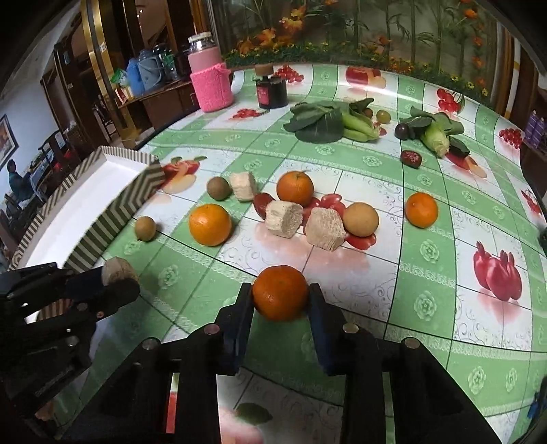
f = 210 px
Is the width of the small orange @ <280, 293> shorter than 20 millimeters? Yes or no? no
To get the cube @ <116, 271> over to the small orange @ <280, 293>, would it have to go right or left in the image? right
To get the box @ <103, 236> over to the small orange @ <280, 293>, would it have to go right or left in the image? right
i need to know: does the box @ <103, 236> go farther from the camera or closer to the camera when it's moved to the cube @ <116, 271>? closer
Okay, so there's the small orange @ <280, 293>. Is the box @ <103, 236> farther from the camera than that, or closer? farther
